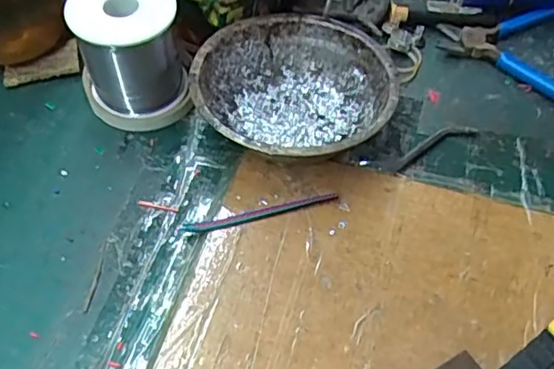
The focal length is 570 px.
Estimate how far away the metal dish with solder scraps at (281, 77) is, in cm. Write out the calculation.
Endpoints: (188, 85), (399, 85)
True size ≈ 13.7 cm
Size in pixels = 399 − 188 = 211 px
Depth = focal length × true size / size in pixels = 570 × 13.7 / 211 = 37.0 cm
